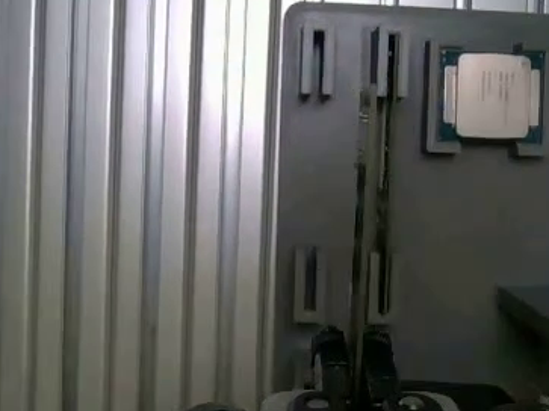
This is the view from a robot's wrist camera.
Looking through the camera, the grey holder tray at (x=319, y=174) is about 29.9 cm away.
The processor chip at (x=492, y=94) appears at a camera distance of 28.3 cm.
From the lens, the ribbed aluminium table at (x=49, y=189) is about 30.8 cm away.
The range from the camera to pixel (x=300, y=284) is 29.4 cm.
The distance between the camera and pixel (x=218, y=301) comes out to 31.5 cm.
From where the picture was taken, pixel (x=499, y=168) is about 29.8 cm away.
The estimated depth of pixel (x=502, y=80) from the camera is 28.3 cm.
